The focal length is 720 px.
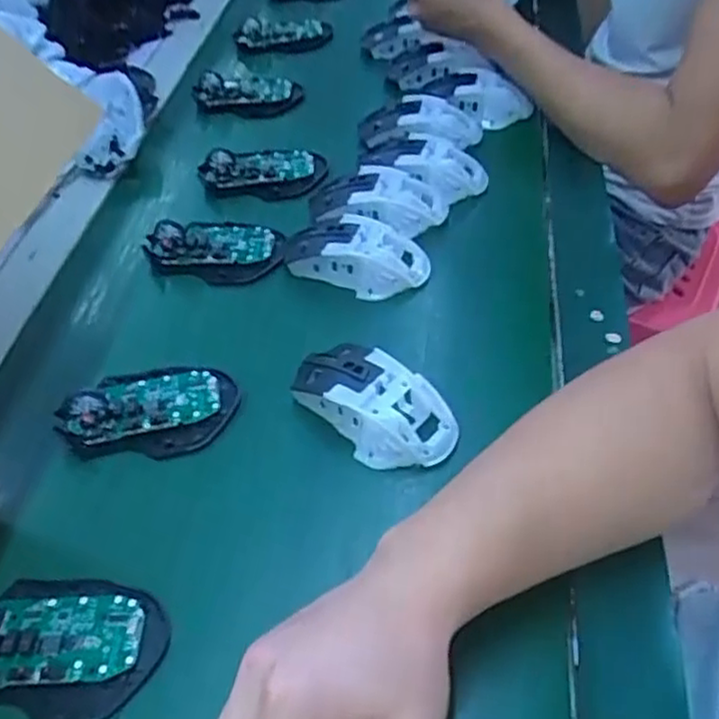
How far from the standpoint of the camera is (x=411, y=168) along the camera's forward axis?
0.61m

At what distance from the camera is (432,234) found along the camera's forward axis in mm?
597

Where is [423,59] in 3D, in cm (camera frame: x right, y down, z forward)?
(6.6, -31.1, 74.3)

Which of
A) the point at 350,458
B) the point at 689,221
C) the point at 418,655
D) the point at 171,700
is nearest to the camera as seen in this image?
the point at 418,655

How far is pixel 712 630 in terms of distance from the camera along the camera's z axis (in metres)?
0.46

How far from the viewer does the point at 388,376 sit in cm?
45.8

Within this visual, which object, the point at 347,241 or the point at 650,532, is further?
the point at 347,241

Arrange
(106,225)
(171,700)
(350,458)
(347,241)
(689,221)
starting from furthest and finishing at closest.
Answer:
(689,221)
(106,225)
(347,241)
(350,458)
(171,700)

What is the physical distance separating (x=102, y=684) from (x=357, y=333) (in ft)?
0.99

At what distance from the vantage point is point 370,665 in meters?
0.29

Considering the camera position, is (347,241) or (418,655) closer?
(418,655)

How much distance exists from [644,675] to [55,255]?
53.2 centimetres

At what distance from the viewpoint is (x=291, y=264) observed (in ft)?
1.85

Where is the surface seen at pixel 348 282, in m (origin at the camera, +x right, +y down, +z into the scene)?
(-0.009, -0.060, 0.558)

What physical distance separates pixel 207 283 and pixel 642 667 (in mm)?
409

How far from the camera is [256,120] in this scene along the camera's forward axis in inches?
29.03

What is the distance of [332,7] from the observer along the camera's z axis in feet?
2.94

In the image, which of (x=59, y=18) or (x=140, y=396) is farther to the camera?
(x=59, y=18)

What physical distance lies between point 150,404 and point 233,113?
0.39m

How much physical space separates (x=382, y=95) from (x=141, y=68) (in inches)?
11.29

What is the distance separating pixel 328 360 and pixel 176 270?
17.6cm

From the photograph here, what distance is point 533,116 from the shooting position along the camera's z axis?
0.70 metres

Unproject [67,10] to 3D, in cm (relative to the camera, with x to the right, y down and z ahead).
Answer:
(-34.6, -41.3, 84.8)
